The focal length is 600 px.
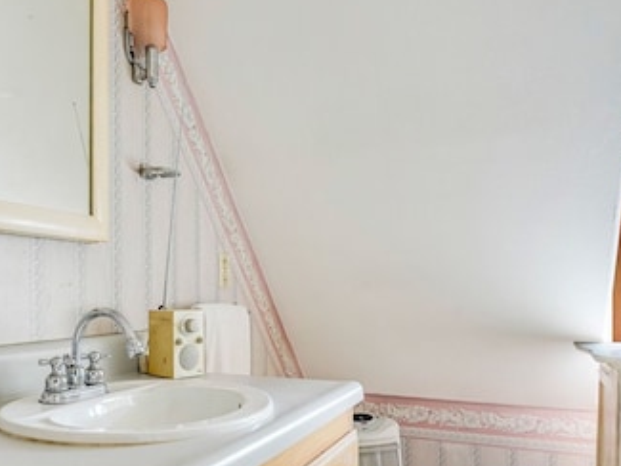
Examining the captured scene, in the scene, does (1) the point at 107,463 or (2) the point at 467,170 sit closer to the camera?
(1) the point at 107,463

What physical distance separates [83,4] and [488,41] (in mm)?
990

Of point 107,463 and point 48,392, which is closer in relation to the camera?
point 107,463

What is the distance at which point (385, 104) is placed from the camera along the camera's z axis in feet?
5.80

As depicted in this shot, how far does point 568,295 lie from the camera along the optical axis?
81.1 inches

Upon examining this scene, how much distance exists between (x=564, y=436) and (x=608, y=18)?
4.72ft

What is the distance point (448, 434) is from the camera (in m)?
2.41

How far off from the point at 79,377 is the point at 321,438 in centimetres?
45

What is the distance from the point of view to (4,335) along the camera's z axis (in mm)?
1056

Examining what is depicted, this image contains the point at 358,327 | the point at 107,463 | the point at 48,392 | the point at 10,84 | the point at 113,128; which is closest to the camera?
the point at 107,463

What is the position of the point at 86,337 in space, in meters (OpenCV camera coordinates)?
(-0.49, 0.23, 1.24)

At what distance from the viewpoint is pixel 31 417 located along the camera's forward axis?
813 mm

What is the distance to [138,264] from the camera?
1.51 metres

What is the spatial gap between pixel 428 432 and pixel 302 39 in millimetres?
1586

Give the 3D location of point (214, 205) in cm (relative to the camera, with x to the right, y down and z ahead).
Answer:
(-32, -9, 196)

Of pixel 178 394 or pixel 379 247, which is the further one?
pixel 379 247

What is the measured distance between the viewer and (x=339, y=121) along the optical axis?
1.82 m

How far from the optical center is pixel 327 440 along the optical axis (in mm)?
1120

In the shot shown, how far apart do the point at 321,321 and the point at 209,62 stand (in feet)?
3.48

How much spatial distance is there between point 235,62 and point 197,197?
41 centimetres

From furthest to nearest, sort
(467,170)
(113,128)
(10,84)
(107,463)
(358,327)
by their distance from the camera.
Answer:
(358,327) → (467,170) → (113,128) → (10,84) → (107,463)

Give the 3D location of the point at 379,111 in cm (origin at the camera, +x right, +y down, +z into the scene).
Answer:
(18, -33, 178)

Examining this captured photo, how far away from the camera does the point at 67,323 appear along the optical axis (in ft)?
4.01
